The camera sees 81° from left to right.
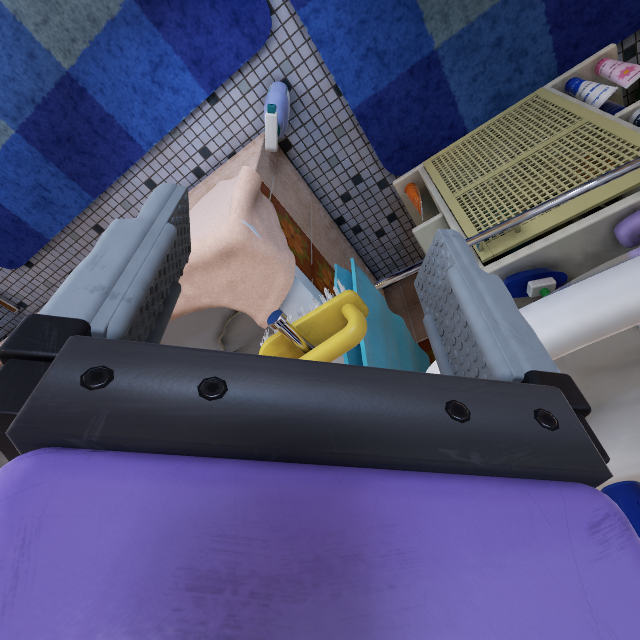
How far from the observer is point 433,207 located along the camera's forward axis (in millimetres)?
1089

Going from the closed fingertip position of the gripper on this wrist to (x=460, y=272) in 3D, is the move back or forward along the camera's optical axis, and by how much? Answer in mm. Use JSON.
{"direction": "back", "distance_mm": 25}

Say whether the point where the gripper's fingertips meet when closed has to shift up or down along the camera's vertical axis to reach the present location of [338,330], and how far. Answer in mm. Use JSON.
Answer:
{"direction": "down", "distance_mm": 45}

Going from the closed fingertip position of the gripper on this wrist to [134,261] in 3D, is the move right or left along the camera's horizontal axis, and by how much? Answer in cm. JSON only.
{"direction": "left", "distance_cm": 4.5}

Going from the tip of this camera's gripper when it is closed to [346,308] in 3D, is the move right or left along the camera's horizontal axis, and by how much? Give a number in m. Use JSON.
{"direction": "right", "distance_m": 0.034}

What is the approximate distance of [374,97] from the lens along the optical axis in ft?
3.142

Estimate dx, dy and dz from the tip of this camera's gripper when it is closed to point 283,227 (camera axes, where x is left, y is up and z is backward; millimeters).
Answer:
(74, 162, -637)

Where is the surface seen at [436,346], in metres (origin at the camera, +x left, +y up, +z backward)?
(-0.041, -0.009, -0.131)

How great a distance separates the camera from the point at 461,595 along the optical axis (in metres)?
0.045

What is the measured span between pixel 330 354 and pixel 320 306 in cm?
6.2

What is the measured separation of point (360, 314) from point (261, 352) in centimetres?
13.4

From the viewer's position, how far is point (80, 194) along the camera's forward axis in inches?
43.79

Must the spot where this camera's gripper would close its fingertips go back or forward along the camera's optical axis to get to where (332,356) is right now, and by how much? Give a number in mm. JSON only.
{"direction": "forward", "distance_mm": 277}

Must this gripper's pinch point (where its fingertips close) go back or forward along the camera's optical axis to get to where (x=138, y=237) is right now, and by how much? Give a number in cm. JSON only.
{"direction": "back", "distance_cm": 4.6}

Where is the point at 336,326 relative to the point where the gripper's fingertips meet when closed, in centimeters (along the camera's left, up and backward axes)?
(-2.3, -4.0, -31.4)

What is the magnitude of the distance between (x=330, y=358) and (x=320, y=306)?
6.5 cm

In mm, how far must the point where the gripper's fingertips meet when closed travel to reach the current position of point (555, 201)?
449

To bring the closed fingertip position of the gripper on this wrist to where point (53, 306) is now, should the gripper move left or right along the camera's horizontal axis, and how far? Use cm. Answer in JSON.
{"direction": "left", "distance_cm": 5.4}

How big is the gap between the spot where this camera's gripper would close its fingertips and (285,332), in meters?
0.274

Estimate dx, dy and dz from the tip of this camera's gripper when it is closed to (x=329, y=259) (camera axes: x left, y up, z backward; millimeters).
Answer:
(-28, 125, -819)
